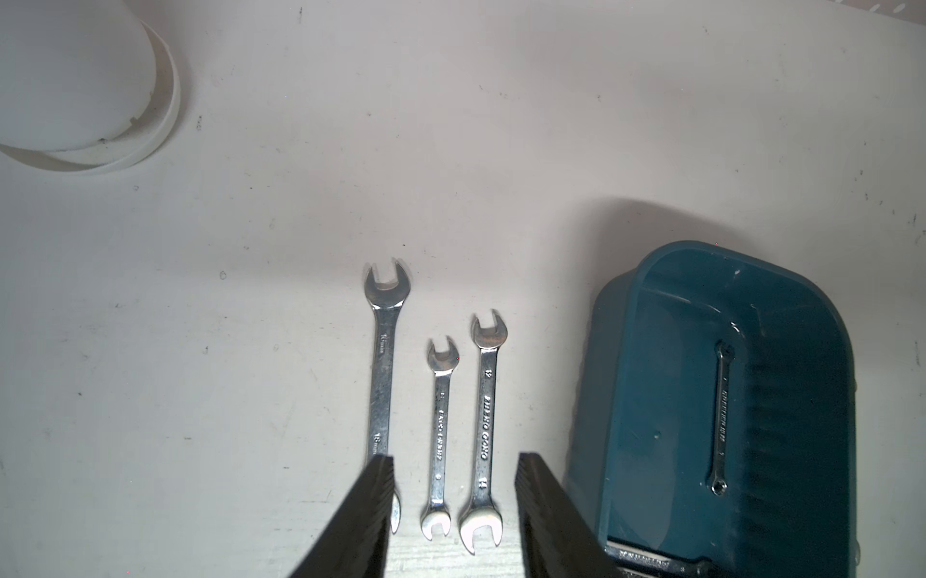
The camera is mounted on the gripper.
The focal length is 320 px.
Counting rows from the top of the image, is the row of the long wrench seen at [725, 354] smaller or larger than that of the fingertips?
smaller

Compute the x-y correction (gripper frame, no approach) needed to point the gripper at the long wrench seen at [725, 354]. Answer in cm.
right: 22.2 centimeters, down: 8.3 centimeters

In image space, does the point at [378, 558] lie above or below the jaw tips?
below

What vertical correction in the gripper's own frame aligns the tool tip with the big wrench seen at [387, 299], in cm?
down: 3.0 centimeters

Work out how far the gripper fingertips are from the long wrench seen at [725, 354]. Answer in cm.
28.3 centimeters

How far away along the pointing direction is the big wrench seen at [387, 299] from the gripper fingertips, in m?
0.146 meters

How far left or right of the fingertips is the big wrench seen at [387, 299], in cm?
left: 5.2 centimeters

